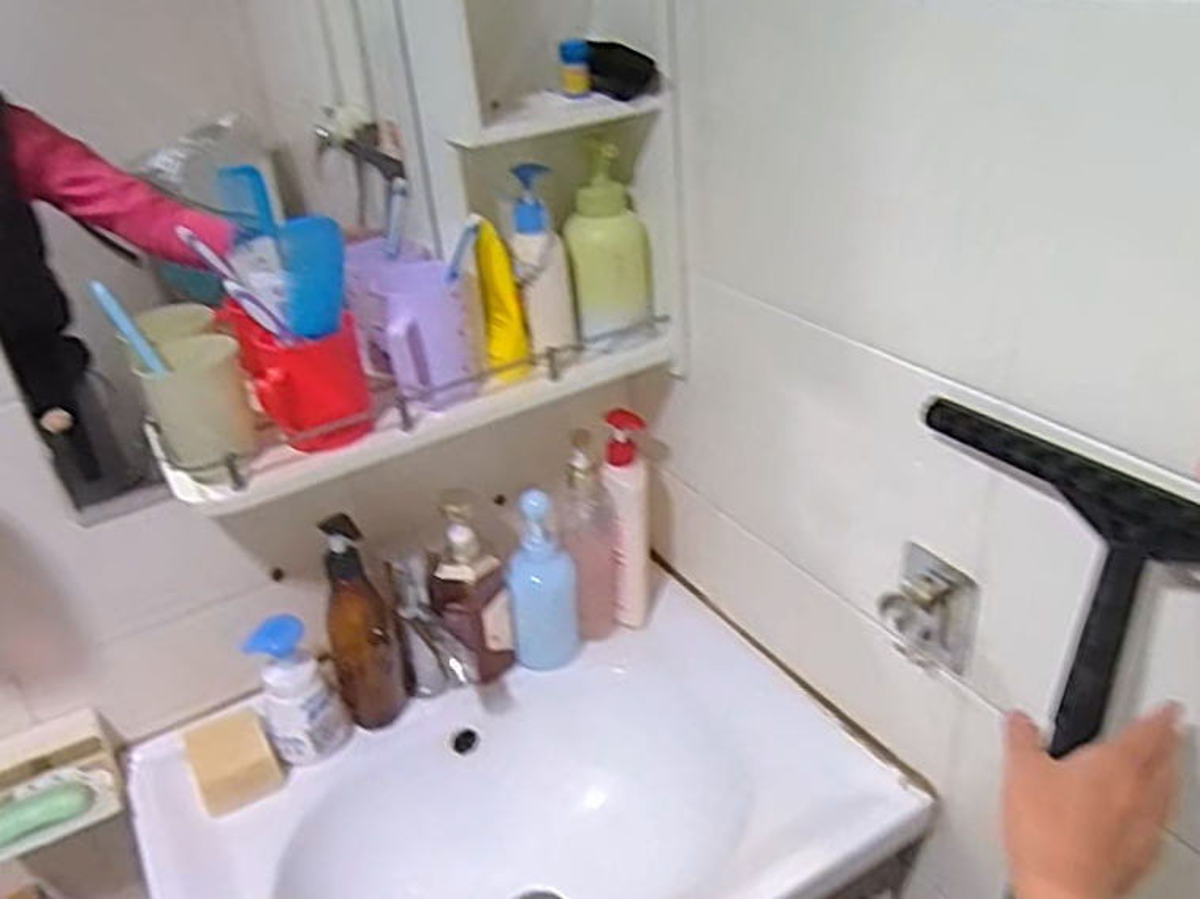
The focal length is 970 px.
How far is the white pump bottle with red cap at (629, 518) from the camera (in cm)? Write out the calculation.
Endpoints: (623, 407), (630, 627)
Actual size ≈ 24.2 cm
Size in the image = √((630 − 623)² + (627 − 407)²) = 220 px
Depth = focal length × actual size ÷ size in the image = 970 × 24.2 ÷ 220 = 106.7 cm
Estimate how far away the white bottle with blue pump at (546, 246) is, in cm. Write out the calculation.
Endpoints: (521, 163), (560, 352)
Actual size ≈ 18.0 cm
Size in the image = √((560 − 521)² + (352 − 163)²) = 193 px
Depth = focal length × actual size ÷ size in the image = 970 × 18.0 ÷ 193 = 90.5 cm
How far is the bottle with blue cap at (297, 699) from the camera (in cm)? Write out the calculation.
Endpoints: (259, 623), (325, 759)
Actual size ≈ 14.9 cm
Size in the image = √((325 − 259)² + (759 − 623)²) = 151 px
Depth = focal length × actual size ÷ size in the image = 970 × 14.9 ÷ 151 = 95.7 cm
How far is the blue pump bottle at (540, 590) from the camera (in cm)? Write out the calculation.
Endpoints: (534, 488), (548, 670)
Actual size ≈ 19.8 cm
Size in the image = √((548 − 534)² + (670 − 488)²) = 183 px
Depth = focal length × actual size ÷ size in the image = 970 × 19.8 ÷ 183 = 105.0 cm
